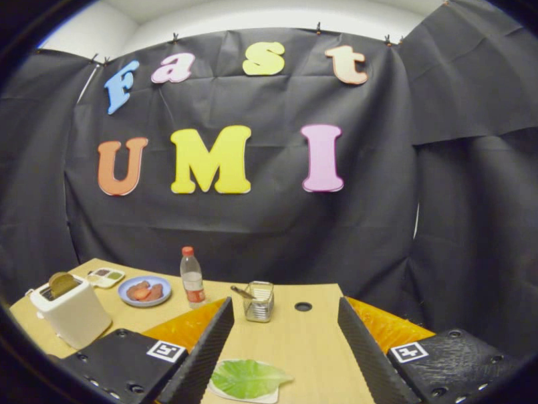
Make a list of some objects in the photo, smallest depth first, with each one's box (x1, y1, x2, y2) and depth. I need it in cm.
- metal wire basket: [243, 282, 274, 322], 51.8 cm
- plastic bottle: [180, 246, 207, 309], 53.2 cm
- red meat slice: [127, 281, 151, 301], 53.9 cm
- colorful foam letter: [151, 53, 195, 84], 75.1 cm
- colorful foam letter: [243, 42, 285, 76], 78.1 cm
- colorful foam letter: [325, 45, 368, 85], 78.1 cm
- black curtain: [65, 29, 420, 320], 80.3 cm
- colorful foam letter: [171, 126, 251, 194], 83.8 cm
- colorful foam letter: [301, 124, 344, 192], 84.6 cm

